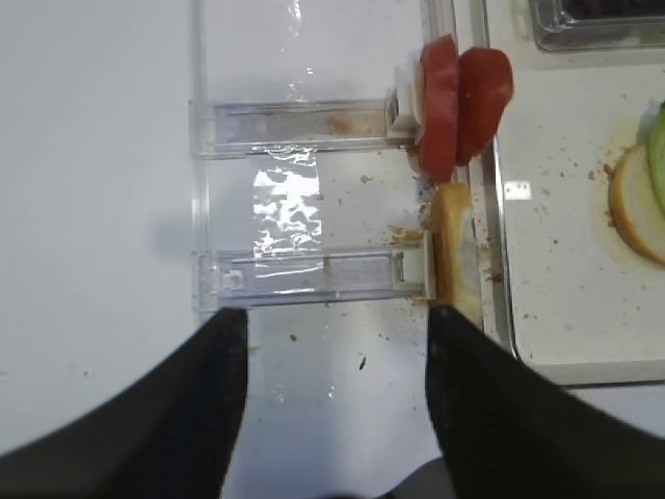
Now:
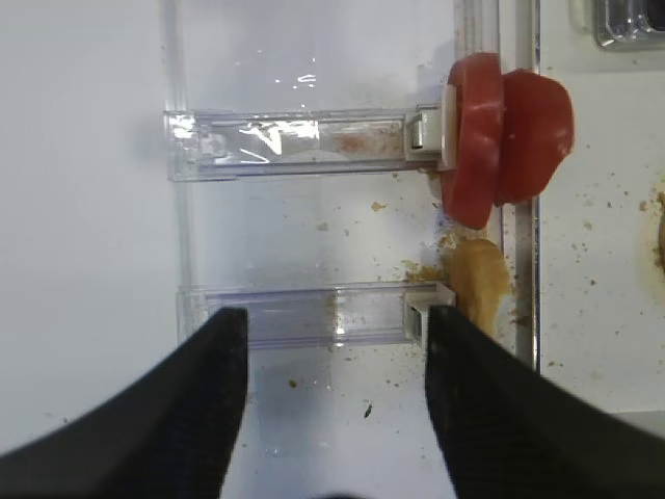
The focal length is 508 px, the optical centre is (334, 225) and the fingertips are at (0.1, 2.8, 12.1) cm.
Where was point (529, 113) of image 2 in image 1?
[479, 75]
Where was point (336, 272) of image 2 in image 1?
[331, 236]
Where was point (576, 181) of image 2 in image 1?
[532, 155]
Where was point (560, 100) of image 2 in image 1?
[502, 62]
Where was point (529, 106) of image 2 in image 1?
[478, 70]
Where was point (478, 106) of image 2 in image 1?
[439, 72]
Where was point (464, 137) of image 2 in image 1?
[429, 99]
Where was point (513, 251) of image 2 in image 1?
[484, 216]
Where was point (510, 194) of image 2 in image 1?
[471, 146]
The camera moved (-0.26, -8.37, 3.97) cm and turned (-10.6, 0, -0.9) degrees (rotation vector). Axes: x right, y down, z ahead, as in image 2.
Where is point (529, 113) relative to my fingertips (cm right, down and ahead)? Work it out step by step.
Match in image 1: (479, 75)
Lens distortion: small
Without the rotation = (479, 75) rotated by (10.6, 0, 0.9) degrees = (493, -32)
Parallax in y = -32 - 113 = -145 px
Pixels from centre = -32 - 225 = -257 px
Depth = (focal length * move down - pixels from centre * move ahead) / parallax = (508 * (-8.37) - (-257) * 3.97) / (-145) = (-4251.96 - (-1020.29)) / (-145) = -3231.67 / (-145) = 22.3 cm
Right of the camera = (x - centre x) * depth / focal length = (529 - 334) * 22.3 / 508 = 8.6 cm
Down from the camera = (y - centre y) * depth / focal length = (113 - 225) * 22.3 / 508 = -4.9 cm
Offset = (right, down, depth) - fingertips = (8.6, -4.9, 22.3) - (0.1, 2.8, 12.1) = (8.5, -7.7, 10.2) cm
Between the fingers? no
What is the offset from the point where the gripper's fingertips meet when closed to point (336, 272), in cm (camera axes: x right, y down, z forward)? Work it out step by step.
Match in image 1: (331, 236)
Lens distortion: small
Without the rotation = (331, 236) rotated by (10.6, 0, 0.9) degrees = (332, 141)
Parallax in y = 141 - 272 = -131 px
Pixels from centre = 141 - 225 = -84 px
Depth = (focal length * move down - pixels from centre * move ahead) / parallax = (508 * (-8.37) - (-84) * 3.97) / (-131) = (-4251.96 - (-333.48)) / (-131) = -3918.48 / (-131) = 29.9 cm
Right of the camera = (x - centre x) * depth / focal length = (336 - 334) * 29.9 / 508 = 0.1 cm
Down from the camera = (y - centre y) * depth / focal length = (272 - 225) * 29.9 / 508 = 2.8 cm
Offset = (right, down, depth) - fingertips = (0.1, 2.8, 29.9) - (0.1, 2.8, 12.1) = (0.0, 0.0, 17.8) cm
Between the fingers? no
